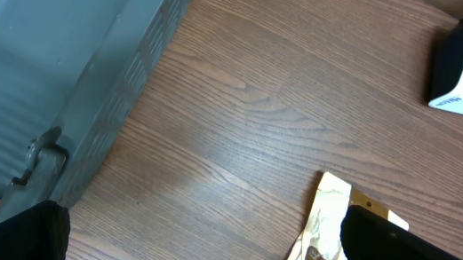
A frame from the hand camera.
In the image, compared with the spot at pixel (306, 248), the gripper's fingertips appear higher.
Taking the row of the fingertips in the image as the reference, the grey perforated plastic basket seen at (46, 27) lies above it.
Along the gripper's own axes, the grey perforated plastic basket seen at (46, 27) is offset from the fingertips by 8.6 in to the left, 0.3 in up and 13.5 in forward.
